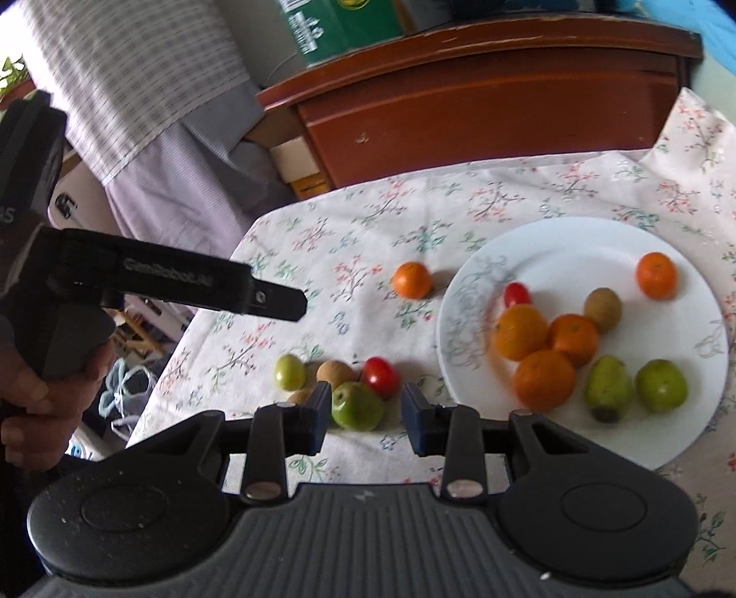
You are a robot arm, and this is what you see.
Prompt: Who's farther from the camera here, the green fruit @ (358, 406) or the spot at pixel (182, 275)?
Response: green fruit @ (358, 406)

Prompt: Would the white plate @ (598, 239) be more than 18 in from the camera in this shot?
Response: Nope

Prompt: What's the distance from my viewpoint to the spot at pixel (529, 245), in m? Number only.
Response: 0.241

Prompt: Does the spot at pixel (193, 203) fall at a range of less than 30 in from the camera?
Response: Yep

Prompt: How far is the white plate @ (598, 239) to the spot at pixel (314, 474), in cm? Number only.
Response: 26.6

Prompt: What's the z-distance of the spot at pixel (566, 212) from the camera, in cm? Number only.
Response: 25.6

